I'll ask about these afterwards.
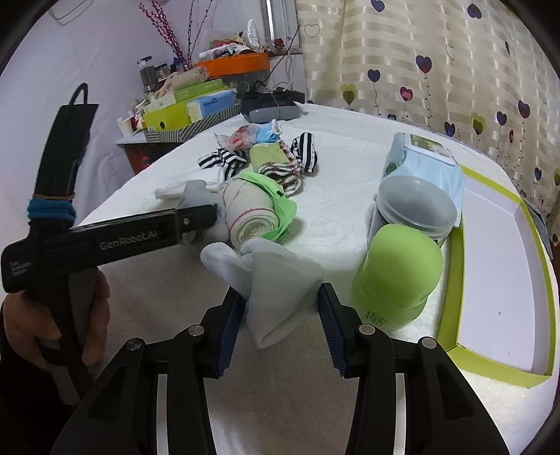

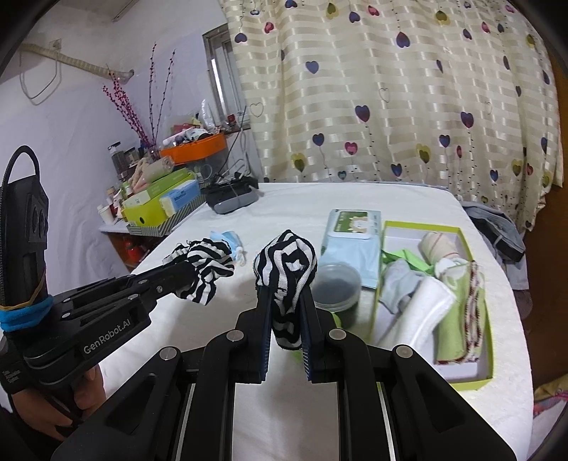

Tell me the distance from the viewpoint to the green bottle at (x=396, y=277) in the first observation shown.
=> The estimated depth of the green bottle at (x=396, y=277) in the first observation shown from the camera is 0.099 meters.
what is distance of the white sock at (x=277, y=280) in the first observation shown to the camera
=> Relative to the camera, the white sock at (x=277, y=280) in the first observation shown sits at a depth of 0.099 meters.
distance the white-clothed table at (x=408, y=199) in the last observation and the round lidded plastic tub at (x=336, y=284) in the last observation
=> The white-clothed table at (x=408, y=199) in the last observation and the round lidded plastic tub at (x=336, y=284) in the last observation are 0.376 meters apart.
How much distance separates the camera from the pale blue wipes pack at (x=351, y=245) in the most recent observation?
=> The z-distance from the camera to the pale blue wipes pack at (x=351, y=245) in the most recent observation is 0.280 meters.
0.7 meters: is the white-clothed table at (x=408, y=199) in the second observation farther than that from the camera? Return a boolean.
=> false
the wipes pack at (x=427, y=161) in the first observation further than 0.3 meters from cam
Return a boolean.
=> false
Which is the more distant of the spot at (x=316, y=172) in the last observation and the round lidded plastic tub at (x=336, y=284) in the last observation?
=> Ranking the spot at (x=316, y=172) in the last observation and the round lidded plastic tub at (x=336, y=284) in the last observation by depth, the farther comes out as the spot at (x=316, y=172) in the last observation.
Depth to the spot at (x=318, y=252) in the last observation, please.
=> By my estimate, the spot at (x=318, y=252) in the last observation is 0.379 meters from the camera.
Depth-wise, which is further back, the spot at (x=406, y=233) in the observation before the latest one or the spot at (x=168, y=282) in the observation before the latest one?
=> From the camera's viewpoint, the farther of the spot at (x=406, y=233) in the observation before the latest one and the spot at (x=168, y=282) in the observation before the latest one is the spot at (x=168, y=282) in the observation before the latest one.
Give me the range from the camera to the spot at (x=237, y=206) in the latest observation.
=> The image puts the spot at (x=237, y=206) in the latest observation at a depth of 0.590 meters.
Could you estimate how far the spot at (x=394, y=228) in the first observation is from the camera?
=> From the lens, the spot at (x=394, y=228) in the first observation is about 0.120 meters away.
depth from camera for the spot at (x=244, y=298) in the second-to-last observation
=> The spot at (x=244, y=298) in the second-to-last observation is at a depth of 0.104 meters.
